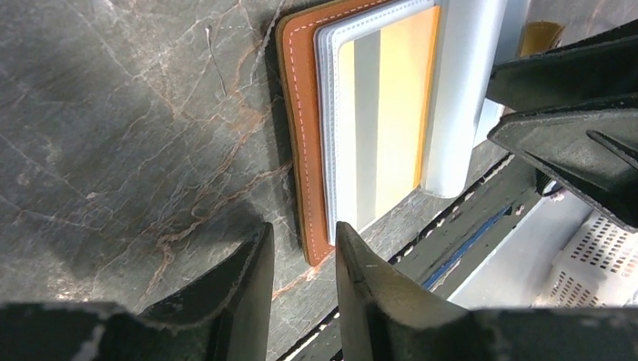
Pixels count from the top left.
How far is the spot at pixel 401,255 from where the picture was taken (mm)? 252 mm.
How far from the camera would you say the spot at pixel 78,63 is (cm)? Approximately 8.5 cm.
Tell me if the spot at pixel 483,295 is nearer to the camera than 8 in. No
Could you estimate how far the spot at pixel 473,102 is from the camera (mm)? Somewhere near 173 mm.
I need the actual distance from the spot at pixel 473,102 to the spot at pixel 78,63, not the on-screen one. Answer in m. Somewhere around 0.150 m.
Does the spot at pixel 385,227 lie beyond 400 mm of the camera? No
